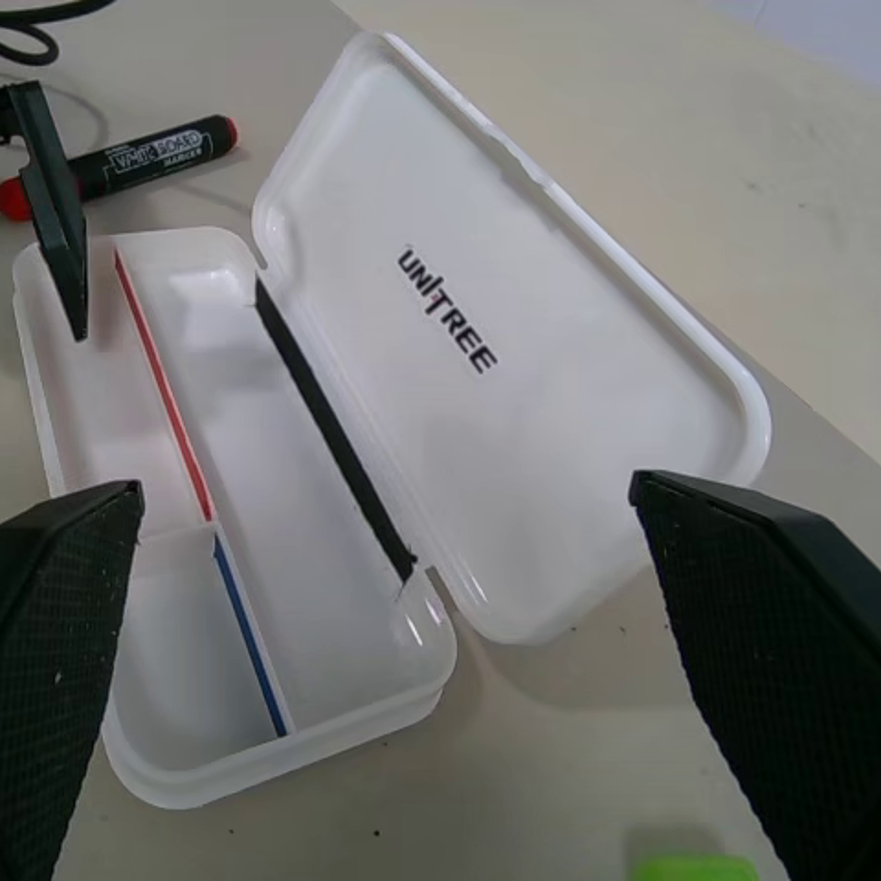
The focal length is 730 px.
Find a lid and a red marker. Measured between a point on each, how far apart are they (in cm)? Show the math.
Lid: pixel (503, 366), depth ≈ 19.5 cm
Red marker: pixel (142, 160), depth ≈ 32.3 cm
Difference across the image ≈ 16.8 cm
Depth difference = 32.3 - 19.5 = 12.8 cm
Total distance = √(difference across the image² + depth difference²) = √(16.8² + 12.8²) = 21.1 cm
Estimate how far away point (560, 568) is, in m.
0.176
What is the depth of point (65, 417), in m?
0.242
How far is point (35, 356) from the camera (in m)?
0.242
